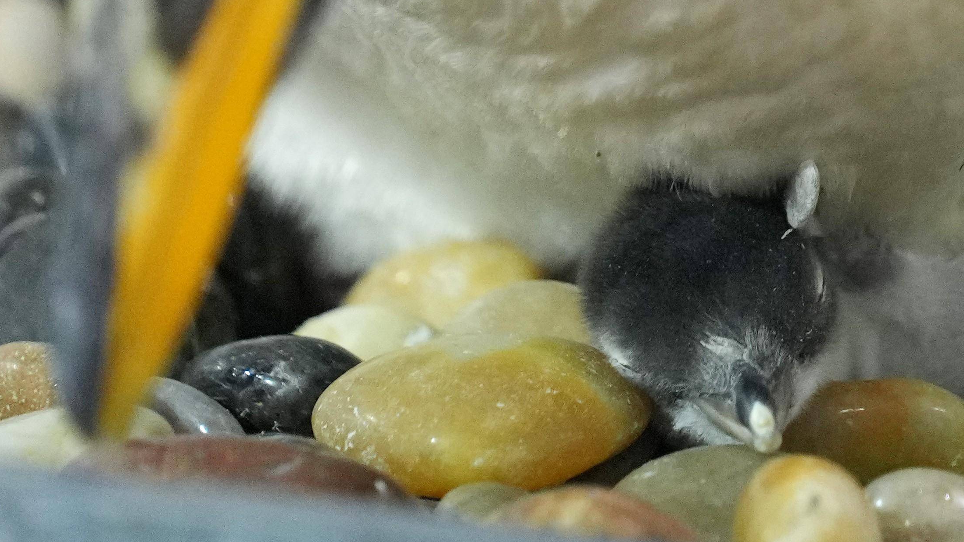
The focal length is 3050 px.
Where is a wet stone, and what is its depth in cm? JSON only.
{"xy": [482, 413], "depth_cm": 43.1}
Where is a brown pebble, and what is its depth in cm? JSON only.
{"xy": [247, 466], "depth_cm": 38.4}
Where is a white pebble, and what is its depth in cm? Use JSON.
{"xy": [43, 439], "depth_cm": 41.8}
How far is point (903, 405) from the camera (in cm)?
46.4
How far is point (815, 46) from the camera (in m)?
0.45
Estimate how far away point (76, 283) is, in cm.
36.6
